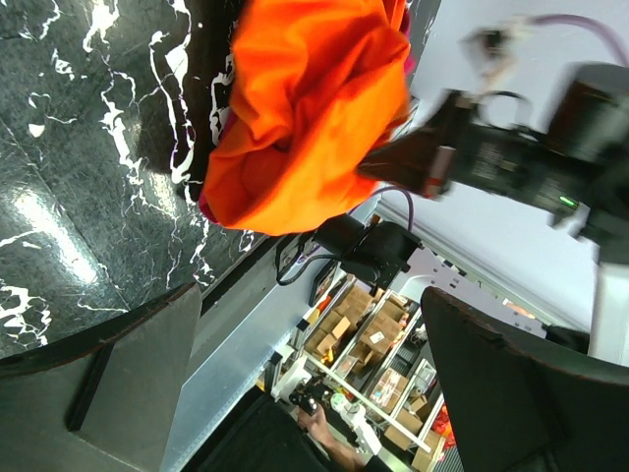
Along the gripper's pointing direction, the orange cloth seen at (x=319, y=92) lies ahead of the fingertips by 14.7 cm.
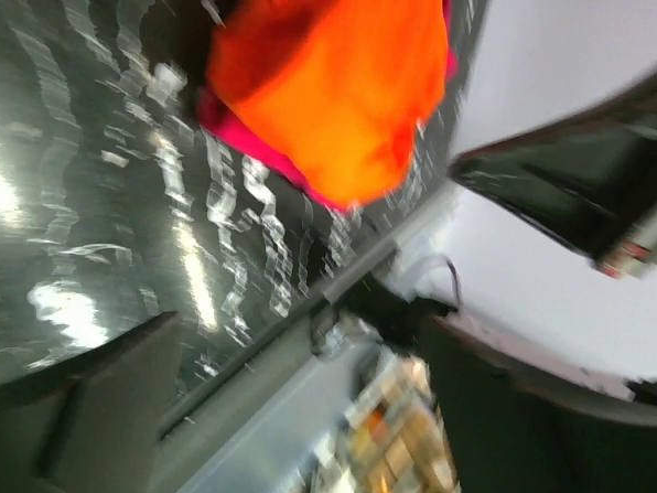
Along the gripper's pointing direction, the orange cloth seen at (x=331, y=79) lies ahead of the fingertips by 15.8 cm.
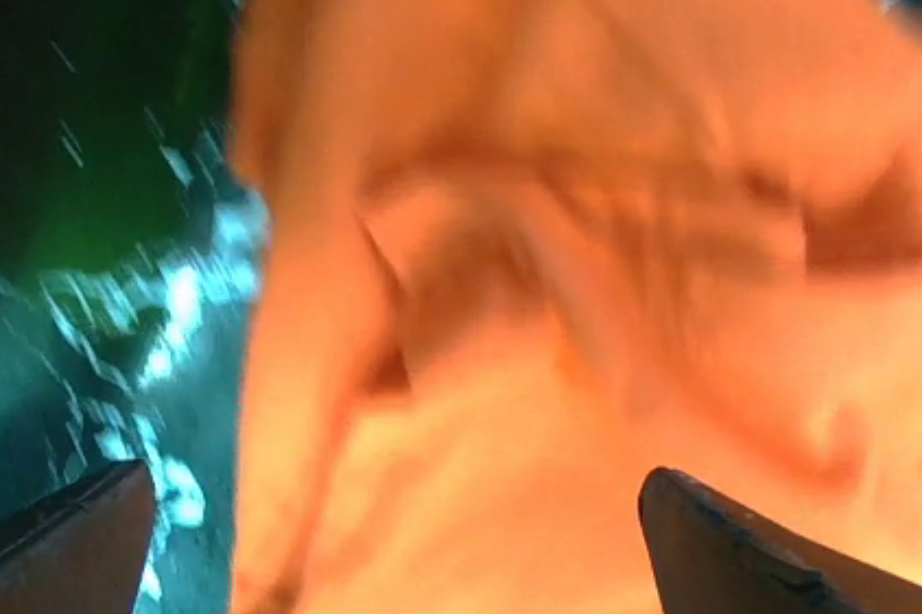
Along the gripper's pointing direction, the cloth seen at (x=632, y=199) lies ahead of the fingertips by 5.8 cm.
